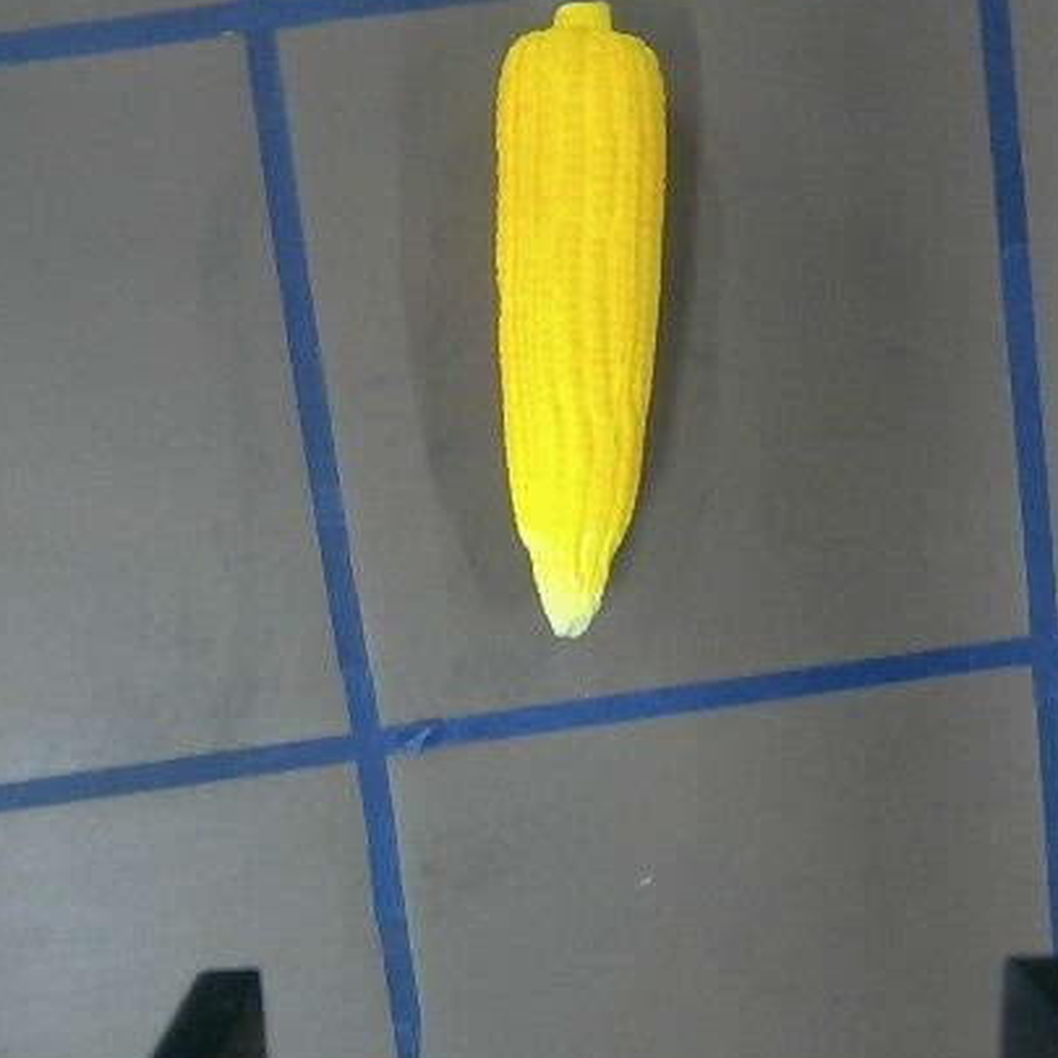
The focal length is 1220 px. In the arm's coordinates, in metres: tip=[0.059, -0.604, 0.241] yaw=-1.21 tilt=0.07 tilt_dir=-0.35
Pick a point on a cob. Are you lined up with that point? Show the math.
Cob: at (578, 105)
Spot straight below the gripper: (538, 676)
Offset right in the image ~ 0.014 m
Offset up in the image ~ 0.175 m
Image right, in the arm's axes = (cos(yaw), sin(yaw)) = (cos(-1.21), sin(-1.21)) = (0.353, -0.936)
Image up, in the arm's axes = (-sin(yaw), cos(yaw)) = (0.936, 0.353)
Move = offset right * image right + offset up * image up = 0.014 * (0.353, -0.936) + 0.175 * (0.936, 0.353) = (0.169, 0.049) m
Target = tip + move = (0.059, -0.604) + (0.169, 0.049) = (0.228, -0.555) m
Length of the move = sqrt(0.169**2 + 0.049**2) = 0.176 m
Lined up (within 0.02 m)? 0.176 >= 0.02, so no
